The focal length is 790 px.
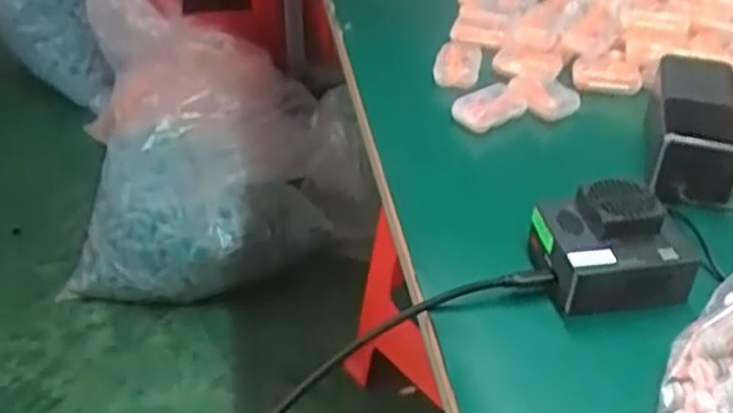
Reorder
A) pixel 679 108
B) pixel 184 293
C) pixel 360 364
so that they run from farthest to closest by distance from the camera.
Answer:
pixel 184 293, pixel 360 364, pixel 679 108

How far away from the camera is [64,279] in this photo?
1461mm

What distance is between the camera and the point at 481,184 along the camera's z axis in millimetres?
612

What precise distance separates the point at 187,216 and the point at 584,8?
28.98 inches

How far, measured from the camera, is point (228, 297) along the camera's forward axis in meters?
1.362

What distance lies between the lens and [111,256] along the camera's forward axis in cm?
138.0

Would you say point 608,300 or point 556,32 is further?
point 556,32

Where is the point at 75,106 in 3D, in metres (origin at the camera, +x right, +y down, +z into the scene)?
(-0.752, -0.259, 2.037)

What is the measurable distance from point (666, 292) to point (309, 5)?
850 millimetres

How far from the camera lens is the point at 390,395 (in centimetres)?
120.0

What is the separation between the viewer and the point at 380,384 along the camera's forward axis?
3.963ft

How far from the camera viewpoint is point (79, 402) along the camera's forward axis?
49.54 inches

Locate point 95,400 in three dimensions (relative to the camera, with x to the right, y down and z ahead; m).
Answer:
(-0.434, 0.311, 1.266)

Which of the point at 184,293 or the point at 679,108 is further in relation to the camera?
the point at 184,293

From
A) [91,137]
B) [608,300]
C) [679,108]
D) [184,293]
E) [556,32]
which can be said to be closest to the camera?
[608,300]

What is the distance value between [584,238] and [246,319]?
3.310ft

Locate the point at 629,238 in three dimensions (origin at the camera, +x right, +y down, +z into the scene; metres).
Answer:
(0.147, 0.018, 0.438)

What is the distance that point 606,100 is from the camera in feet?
2.038

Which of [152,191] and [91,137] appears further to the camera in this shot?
[91,137]

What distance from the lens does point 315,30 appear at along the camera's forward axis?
1.274m

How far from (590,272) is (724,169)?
144 mm

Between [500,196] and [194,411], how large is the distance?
775 mm

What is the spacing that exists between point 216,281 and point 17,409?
38.0 centimetres
